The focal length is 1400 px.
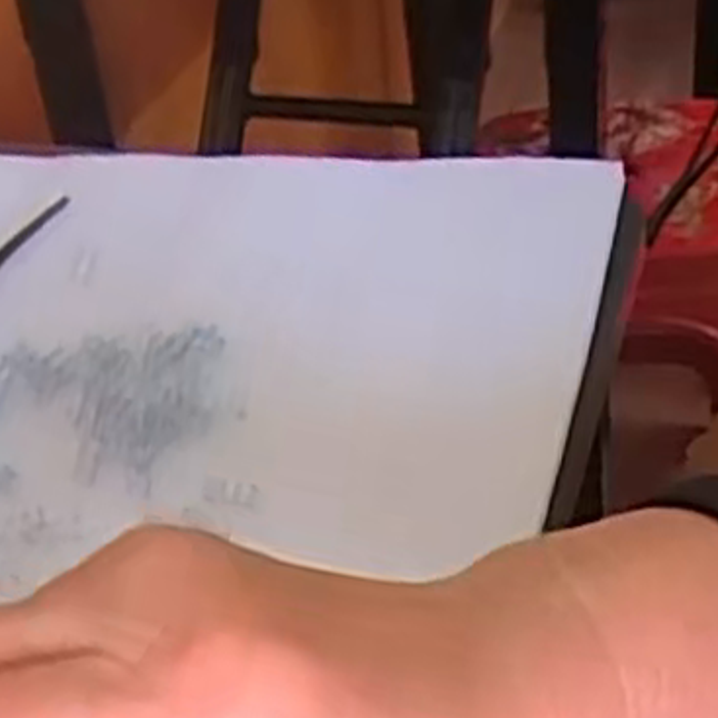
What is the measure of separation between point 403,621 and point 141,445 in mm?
186

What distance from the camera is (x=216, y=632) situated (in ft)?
0.695

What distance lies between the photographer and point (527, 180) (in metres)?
0.510

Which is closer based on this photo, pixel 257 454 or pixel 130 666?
pixel 130 666

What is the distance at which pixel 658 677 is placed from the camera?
0.264 metres

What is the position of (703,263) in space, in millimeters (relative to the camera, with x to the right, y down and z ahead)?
(261, -73, 1058)

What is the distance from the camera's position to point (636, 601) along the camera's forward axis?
0.274m

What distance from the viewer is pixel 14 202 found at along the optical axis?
55.5 centimetres

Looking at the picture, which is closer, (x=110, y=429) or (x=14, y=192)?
(x=110, y=429)

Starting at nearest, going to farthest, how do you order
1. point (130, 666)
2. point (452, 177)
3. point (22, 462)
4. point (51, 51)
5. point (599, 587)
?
point (130, 666)
point (599, 587)
point (22, 462)
point (452, 177)
point (51, 51)

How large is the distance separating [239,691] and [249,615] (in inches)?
0.54

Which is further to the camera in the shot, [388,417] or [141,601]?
[388,417]

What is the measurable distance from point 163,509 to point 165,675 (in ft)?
0.631

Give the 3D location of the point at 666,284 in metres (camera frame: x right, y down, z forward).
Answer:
(0.233, -0.057, 1.061)

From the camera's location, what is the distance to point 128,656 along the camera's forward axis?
0.214 meters

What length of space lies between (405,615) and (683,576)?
0.064m

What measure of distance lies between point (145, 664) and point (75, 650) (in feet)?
0.047

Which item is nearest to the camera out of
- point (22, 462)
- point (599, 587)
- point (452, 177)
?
point (599, 587)

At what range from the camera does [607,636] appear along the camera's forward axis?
0.266m

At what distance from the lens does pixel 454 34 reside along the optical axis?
0.881m

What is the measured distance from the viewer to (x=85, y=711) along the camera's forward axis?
210 mm

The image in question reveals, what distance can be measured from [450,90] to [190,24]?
0.292m

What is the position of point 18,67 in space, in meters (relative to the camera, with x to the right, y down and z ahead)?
(-0.222, -0.190, 0.911)
